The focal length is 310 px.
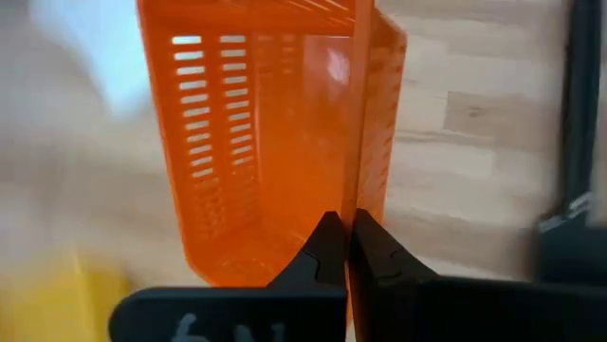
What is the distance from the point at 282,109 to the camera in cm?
19.7

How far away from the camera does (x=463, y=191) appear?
0.31 m

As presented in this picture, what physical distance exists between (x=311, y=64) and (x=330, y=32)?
21 millimetres

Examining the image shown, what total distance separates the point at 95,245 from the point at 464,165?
1.422ft

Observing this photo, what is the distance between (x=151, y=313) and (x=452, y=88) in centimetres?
37.0

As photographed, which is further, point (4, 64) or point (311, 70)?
point (4, 64)

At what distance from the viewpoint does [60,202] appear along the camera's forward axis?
390 millimetres

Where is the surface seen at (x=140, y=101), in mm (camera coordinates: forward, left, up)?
(402, 218, 94)

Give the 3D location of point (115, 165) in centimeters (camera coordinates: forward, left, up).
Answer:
(38.8, 24.3, 0.8)

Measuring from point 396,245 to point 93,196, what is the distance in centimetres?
42.3

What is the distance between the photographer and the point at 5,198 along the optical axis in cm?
40.6

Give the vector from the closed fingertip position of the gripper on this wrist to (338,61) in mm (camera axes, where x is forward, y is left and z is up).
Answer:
(65, -8, 82)

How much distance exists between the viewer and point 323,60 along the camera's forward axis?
0.584ft

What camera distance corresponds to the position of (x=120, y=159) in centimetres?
38.8

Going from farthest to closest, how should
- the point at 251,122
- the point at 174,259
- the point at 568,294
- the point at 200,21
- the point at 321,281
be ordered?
the point at 174,259 > the point at 251,122 > the point at 200,21 > the point at 321,281 > the point at 568,294

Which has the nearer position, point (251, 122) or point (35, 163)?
point (251, 122)

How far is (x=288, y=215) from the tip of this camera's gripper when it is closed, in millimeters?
110

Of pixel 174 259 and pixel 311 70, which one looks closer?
pixel 311 70

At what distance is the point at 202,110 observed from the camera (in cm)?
17.9

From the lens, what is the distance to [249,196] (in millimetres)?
216

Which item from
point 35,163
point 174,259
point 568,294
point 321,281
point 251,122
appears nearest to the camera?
point 568,294

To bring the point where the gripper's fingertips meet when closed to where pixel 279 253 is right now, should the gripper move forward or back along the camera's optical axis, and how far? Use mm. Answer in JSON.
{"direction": "forward", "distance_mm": 96}

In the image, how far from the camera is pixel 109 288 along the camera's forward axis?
1.085 feet

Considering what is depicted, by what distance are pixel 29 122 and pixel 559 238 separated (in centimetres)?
65.3

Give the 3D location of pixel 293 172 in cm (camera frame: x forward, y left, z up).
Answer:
(20.5, 0.9, 0.0)

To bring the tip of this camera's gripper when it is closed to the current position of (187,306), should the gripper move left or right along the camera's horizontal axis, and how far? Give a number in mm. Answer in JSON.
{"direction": "left", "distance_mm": 24}

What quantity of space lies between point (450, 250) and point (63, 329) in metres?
0.42
